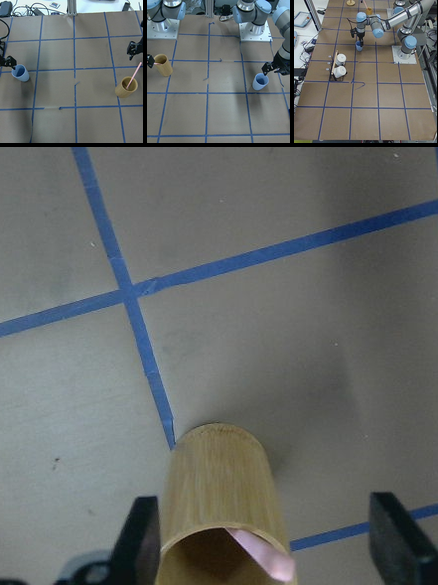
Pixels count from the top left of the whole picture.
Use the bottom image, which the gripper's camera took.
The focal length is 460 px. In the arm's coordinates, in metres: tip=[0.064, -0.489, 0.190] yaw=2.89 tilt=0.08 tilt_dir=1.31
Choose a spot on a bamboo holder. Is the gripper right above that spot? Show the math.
Bamboo holder: pixel (222, 491)
Where the gripper would land: (245, 378)
Offset right in the image ≈ -0.017 m
Offset up in the image ≈ -0.043 m
Image right, in the arm's axes = (cos(yaw), sin(yaw)) = (cos(2.89), sin(2.89)) = (-0.969, 0.249)
Image up, in the arm's axes = (-sin(yaw), cos(yaw)) = (-0.249, -0.969)
Move = offset right · image right + offset up · image up = -0.017 · (-0.969, 0.249) + (-0.043) · (-0.249, -0.969) = (0.027, 0.037) m
Goal = tip + move = (0.064, -0.489) + (0.027, 0.037) = (0.091, -0.452) m
Length of the move = √(0.027² + 0.037²) = 0.046 m
Lined up (within 0.02 m)? 0.046 ≥ 0.02, so no
